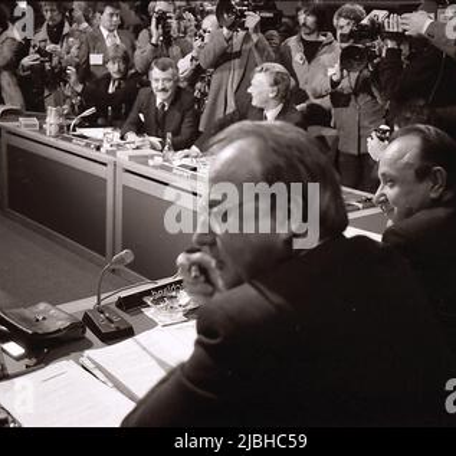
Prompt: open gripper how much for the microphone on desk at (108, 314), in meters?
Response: approximately 0.10 m

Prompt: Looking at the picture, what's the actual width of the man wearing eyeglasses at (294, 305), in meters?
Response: approximately 0.53 m

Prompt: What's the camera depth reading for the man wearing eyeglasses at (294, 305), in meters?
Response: approximately 1.71 m

